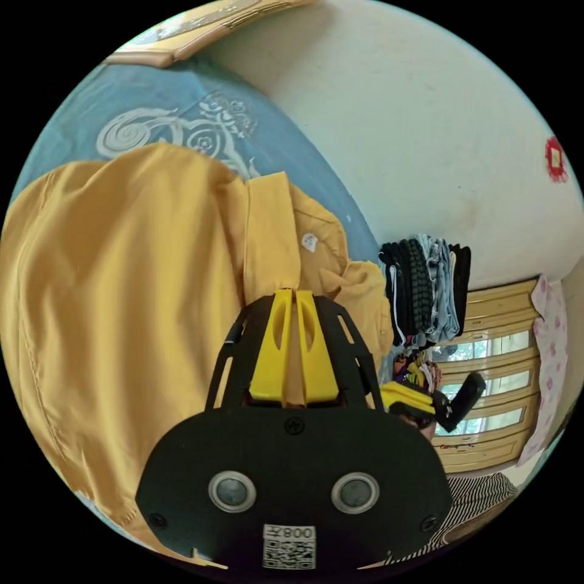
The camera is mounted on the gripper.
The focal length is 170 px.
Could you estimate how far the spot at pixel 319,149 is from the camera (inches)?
15.5 in.
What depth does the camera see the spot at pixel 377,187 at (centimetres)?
49.3 cm.
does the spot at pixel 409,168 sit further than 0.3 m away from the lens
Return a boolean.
True
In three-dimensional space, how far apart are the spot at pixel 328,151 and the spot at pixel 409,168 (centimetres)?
28.2 cm.
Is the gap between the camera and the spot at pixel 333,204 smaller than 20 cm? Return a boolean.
False
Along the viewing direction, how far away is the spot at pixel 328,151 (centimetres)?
39.6 cm.
